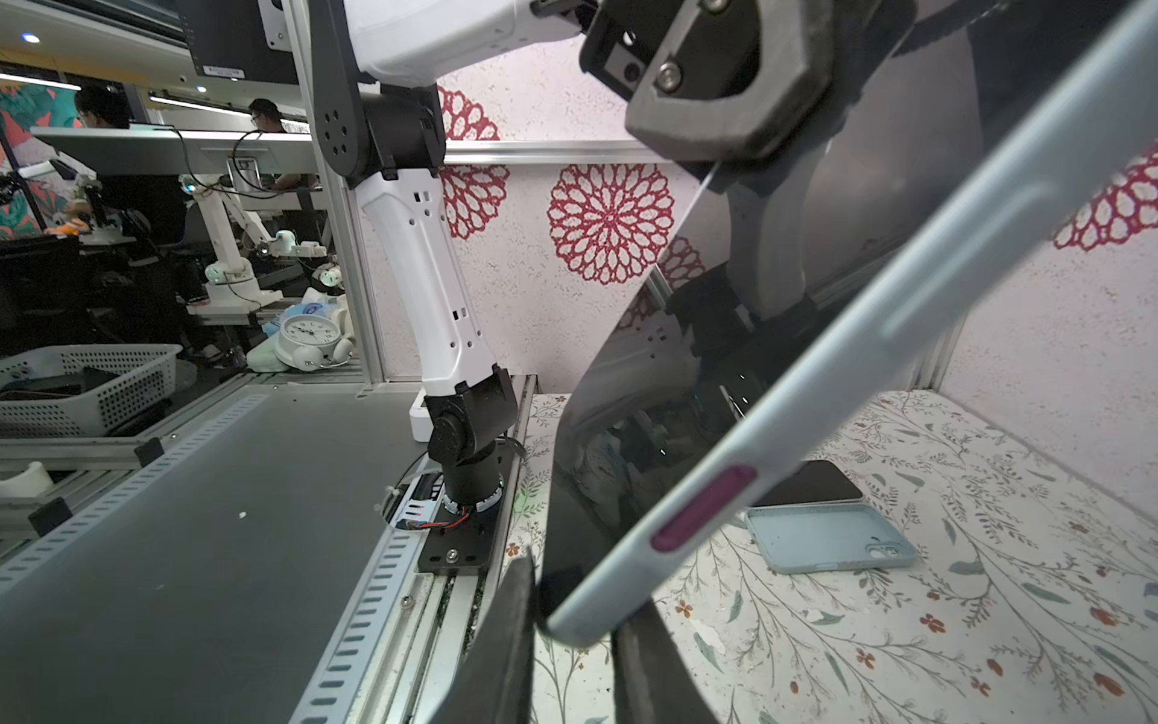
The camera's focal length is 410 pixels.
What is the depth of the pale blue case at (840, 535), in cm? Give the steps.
Physical span ≈ 15.6 cm
Edges: (756, 541), (899, 532)
Span in the image = √((899 - 756)² + (541 - 532)²) = 143 px
Depth = focal length × physical span / span in the image = 410 × 15.6 / 143 = 44.7 cm
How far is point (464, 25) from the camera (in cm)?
26.2
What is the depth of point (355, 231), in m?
0.664
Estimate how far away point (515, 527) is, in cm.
44.7
